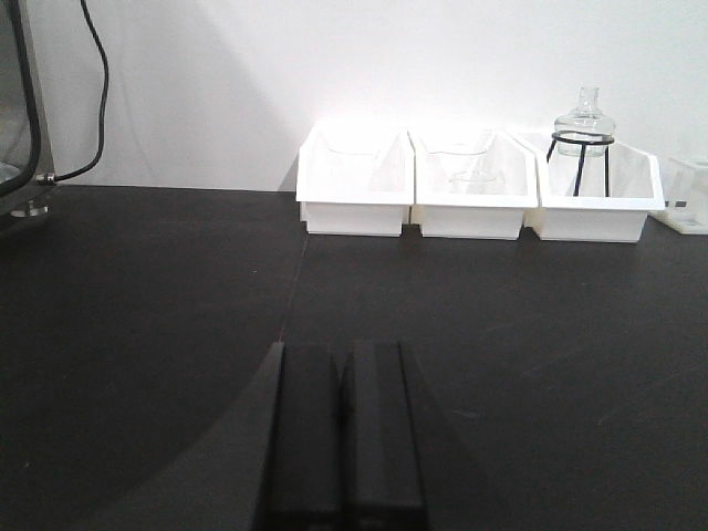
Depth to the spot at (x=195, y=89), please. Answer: That's 87.3 cm.
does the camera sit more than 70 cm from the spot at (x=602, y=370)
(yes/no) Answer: no
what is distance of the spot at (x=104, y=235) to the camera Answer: 71.9 cm from the camera.
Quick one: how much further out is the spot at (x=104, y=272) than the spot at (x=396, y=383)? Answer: The spot at (x=104, y=272) is farther by 51.2 cm.
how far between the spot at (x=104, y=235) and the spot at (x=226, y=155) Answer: Approximately 26.4 cm.
